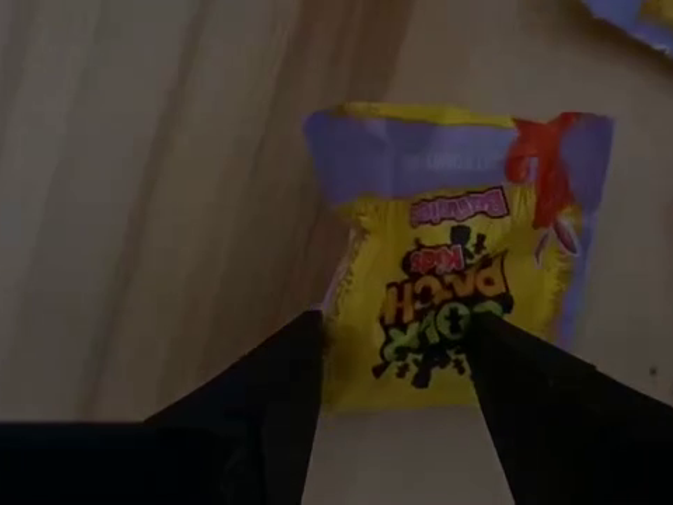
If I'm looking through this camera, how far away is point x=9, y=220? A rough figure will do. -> 0.11 m.
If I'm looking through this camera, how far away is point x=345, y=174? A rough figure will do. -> 0.10 m.
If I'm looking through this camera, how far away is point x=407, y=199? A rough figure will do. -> 0.10 m.
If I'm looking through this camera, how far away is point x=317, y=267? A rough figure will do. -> 0.12 m.
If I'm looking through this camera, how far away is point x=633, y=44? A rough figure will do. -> 0.12 m.
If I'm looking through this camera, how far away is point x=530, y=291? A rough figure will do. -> 0.11 m.
